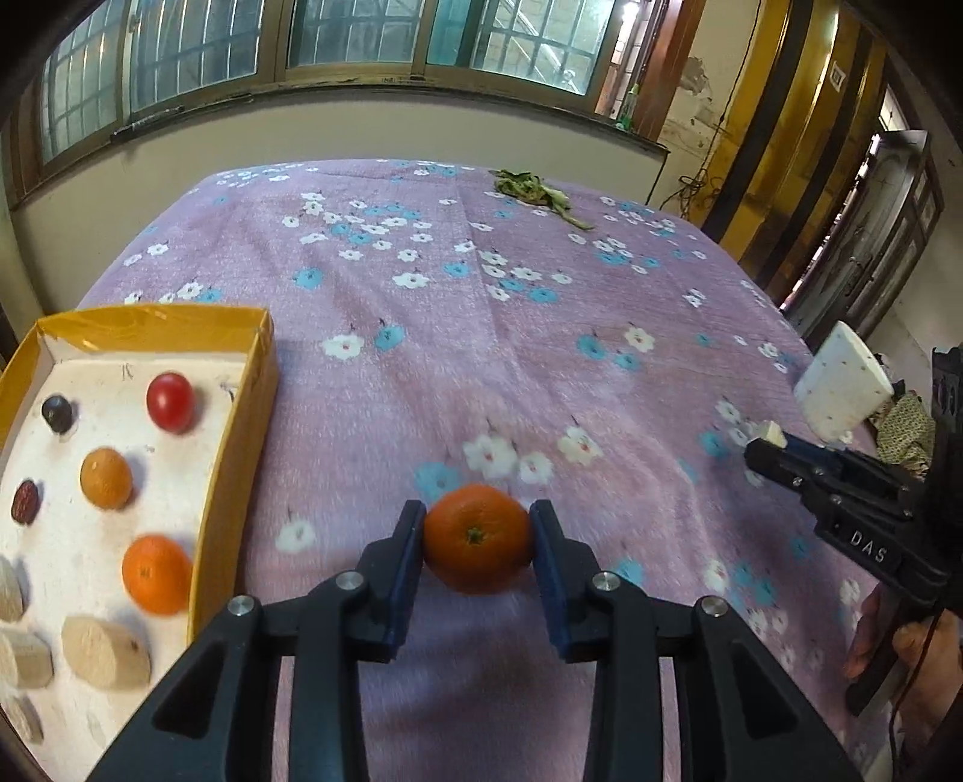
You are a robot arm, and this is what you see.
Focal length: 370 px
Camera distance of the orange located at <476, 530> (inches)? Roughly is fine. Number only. 4
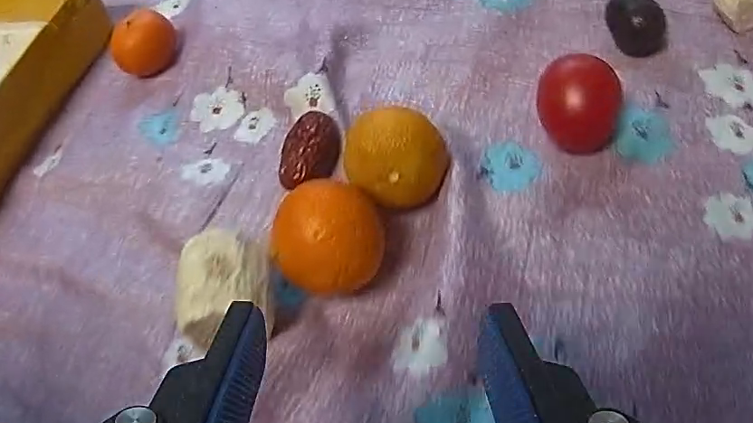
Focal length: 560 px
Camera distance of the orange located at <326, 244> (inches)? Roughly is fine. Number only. 6
